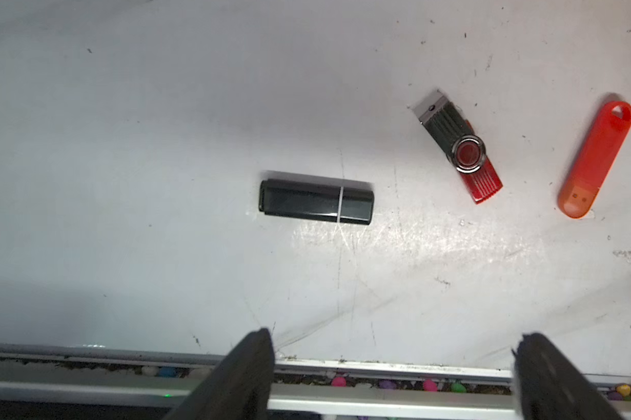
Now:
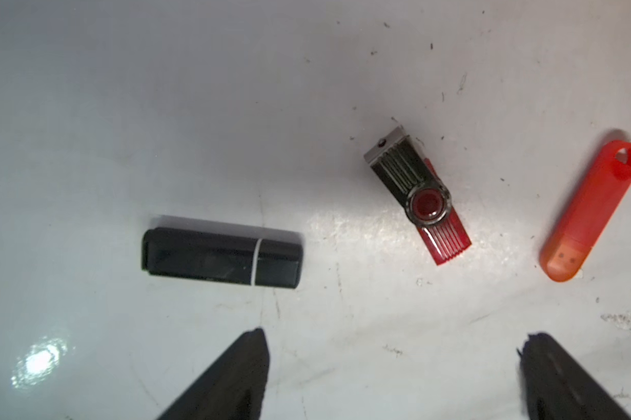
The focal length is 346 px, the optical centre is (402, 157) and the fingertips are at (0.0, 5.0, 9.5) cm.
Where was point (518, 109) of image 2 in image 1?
[533, 80]
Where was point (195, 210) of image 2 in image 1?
[293, 165]
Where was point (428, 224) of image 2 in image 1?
[468, 172]
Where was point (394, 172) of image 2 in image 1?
[442, 130]
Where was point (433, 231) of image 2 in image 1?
[472, 178]
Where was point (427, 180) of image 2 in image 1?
[467, 135]
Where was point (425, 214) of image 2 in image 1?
[466, 163]
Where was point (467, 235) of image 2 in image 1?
[499, 180]
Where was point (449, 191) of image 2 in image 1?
[484, 144]
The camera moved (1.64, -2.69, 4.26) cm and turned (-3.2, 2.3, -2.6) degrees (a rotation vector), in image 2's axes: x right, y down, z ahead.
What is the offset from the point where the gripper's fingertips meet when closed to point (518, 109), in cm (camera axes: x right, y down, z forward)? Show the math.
Same point in image 1: (533, 80)
Lens distortion: small, but non-square pixels can throw off triangulation
Estimated depth ≈ 13.8 cm
Right of the camera = (x - centre x) × depth / focal length = (518 - 402) × 13.8 / 346 = 4.6 cm
Down from the camera = (y - centre y) × depth / focal length = (109 - 157) × 13.8 / 346 = -1.9 cm
From the fingertips = (right, down, depth) - fingertips = (4.6, -1.9, 13.8) - (0.0, 5.0, 9.5) = (4.6, -6.9, 4.3) cm
Is that point where the fingertips would close? no
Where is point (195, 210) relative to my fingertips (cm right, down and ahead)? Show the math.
Same point in image 1: (293, 165)
Lens distortion: small
With the camera's turn undone = (293, 165) rotated by (3.2, -2.3, 2.6) degrees = (278, 140)
Parallax in x = 278 - 195 = 83 px
Pixels from centre = 278 - 402 = -124 px
Depth = (focal length × move right - pixels from centre × move ahead) / parallax = (346 × 1.64 - (-124) × 4.26) / 83 = (567.44 - (-528.24)) / 83 = 1095.68 / 83 = 13.2 cm
Right of the camera = (x - centre x) × depth / focal length = (195 - 402) × 13.2 / 346 = -7.9 cm
Down from the camera = (y - centre y) × depth / focal length = (210 - 157) × 13.2 / 346 = 2.0 cm
From the fingertips = (right, down, depth) - fingertips = (-7.9, 2.0, 13.2) - (0.0, 5.0, 9.5) = (-7.9, -3.0, 3.7) cm
Is that point where the fingertips would close? no
